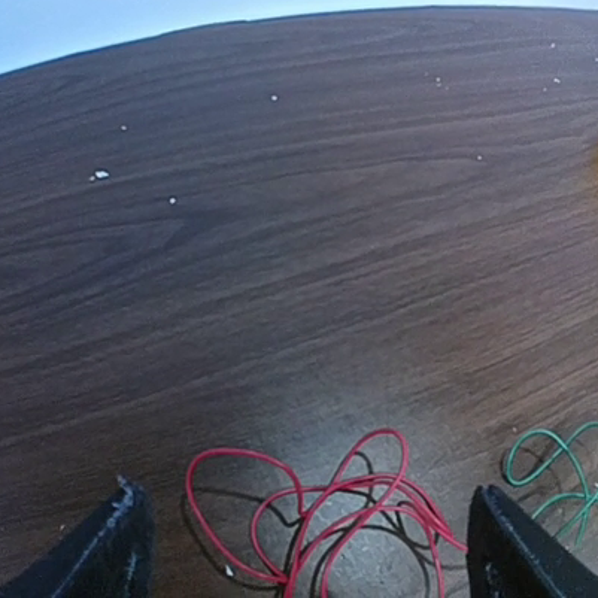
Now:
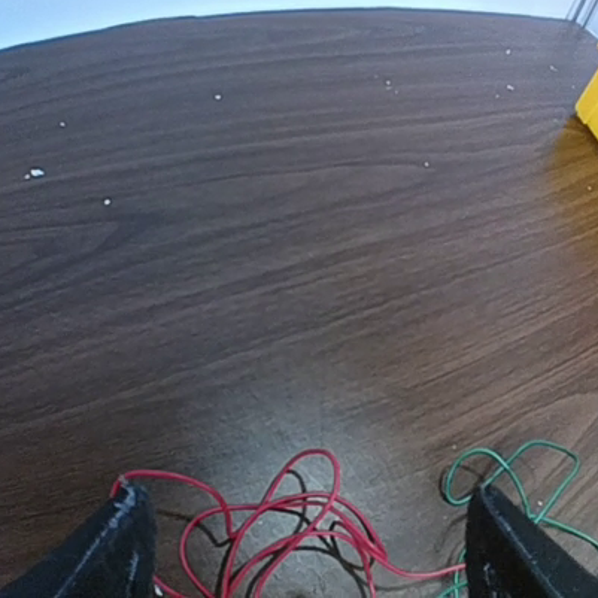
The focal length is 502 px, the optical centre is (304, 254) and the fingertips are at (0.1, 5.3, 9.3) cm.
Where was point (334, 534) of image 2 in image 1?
[400, 514]
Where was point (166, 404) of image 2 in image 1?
[237, 391]
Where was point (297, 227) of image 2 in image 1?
[358, 221]
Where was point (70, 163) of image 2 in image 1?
[134, 164]
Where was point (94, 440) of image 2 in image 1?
[167, 427]
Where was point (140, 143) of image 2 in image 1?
[202, 144]
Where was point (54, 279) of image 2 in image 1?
[124, 275]
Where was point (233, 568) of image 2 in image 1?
[302, 547]
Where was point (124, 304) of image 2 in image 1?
[193, 297]
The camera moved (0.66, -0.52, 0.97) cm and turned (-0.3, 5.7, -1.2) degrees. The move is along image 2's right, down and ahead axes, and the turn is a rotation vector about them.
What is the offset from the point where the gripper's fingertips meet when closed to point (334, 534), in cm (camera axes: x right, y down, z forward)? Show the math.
Match in image 1: (400, 514)
Lens distortion: too large to triangulate
Depth by eye ~ 16.8 cm
Right of the camera ~ 1.1 cm
Down from the camera ~ 10.5 cm
From the fingertips = (right, down, depth) - fingertips = (1.1, 10.5, 16.8) - (0.1, 5.3, 9.3) = (1.0, 5.2, 7.5) cm
Would closing now pinch that exact spot? no
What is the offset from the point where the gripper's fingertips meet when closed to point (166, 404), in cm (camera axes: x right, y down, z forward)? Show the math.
Match in image 1: (237, 391)
Lens distortion: too large to triangulate
Depth by eye ~ 20.4 cm
Right of the camera ~ -6.0 cm
Down from the camera ~ 6.5 cm
From the fingertips = (right, down, depth) - fingertips = (-6.0, 6.5, 20.4) - (0.1, 5.3, 9.3) = (-6.1, 1.2, 11.1) cm
Would closing now pinch that exact spot? no
